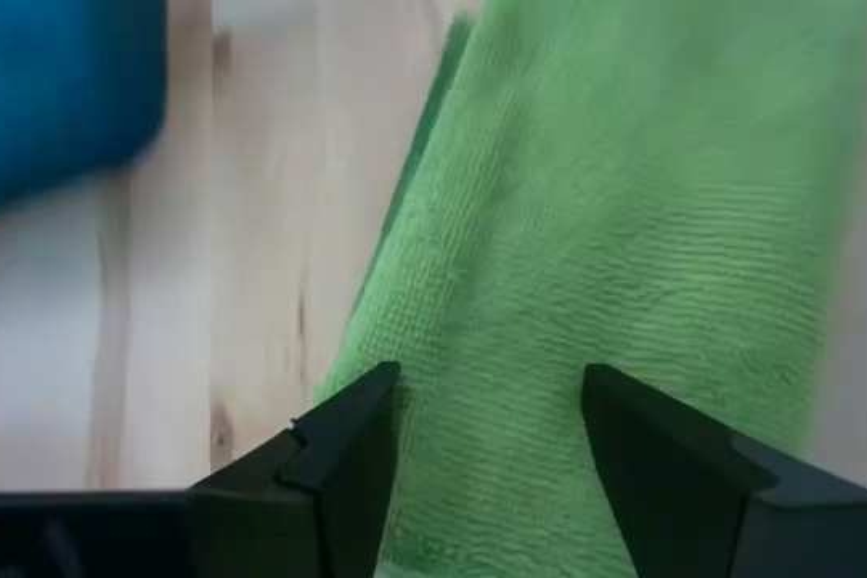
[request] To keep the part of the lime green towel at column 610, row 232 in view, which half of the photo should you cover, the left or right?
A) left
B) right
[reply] A
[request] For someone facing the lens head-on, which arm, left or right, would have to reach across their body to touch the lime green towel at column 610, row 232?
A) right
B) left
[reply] A
